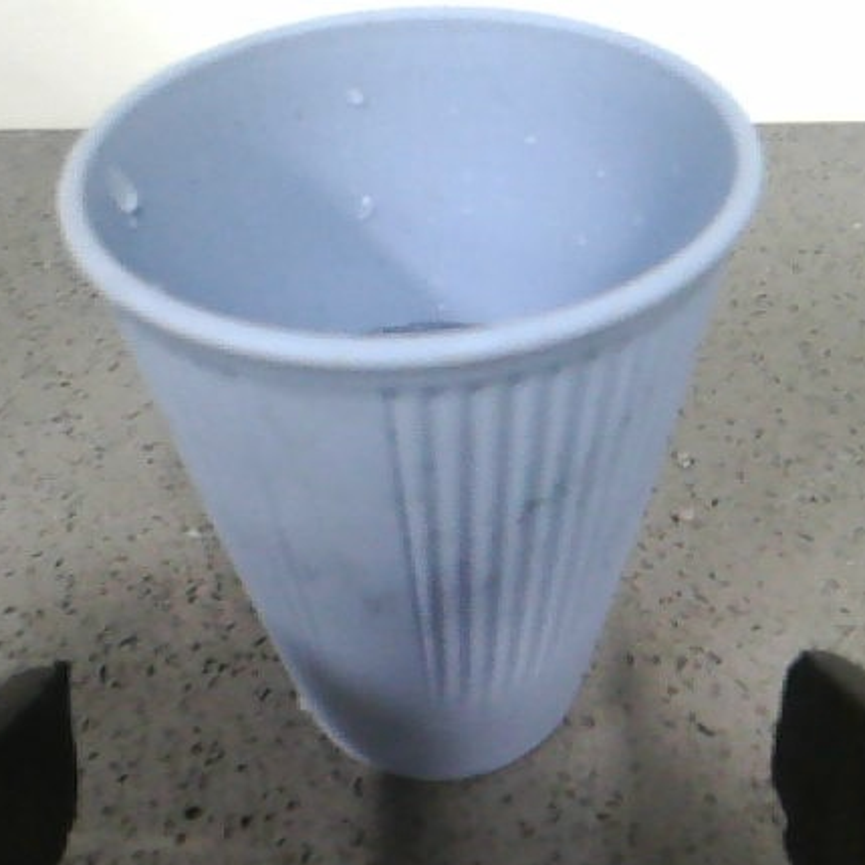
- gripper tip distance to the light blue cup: 8 centimetres
